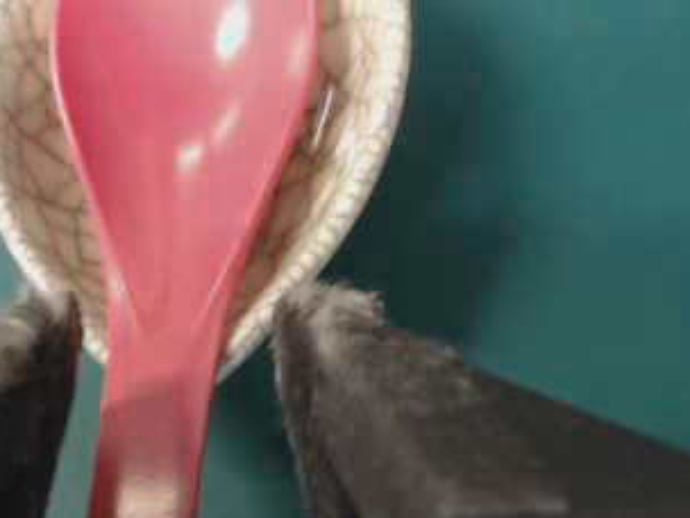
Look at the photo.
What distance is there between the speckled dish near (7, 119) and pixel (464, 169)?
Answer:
7.0 cm
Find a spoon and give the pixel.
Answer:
(173, 51)
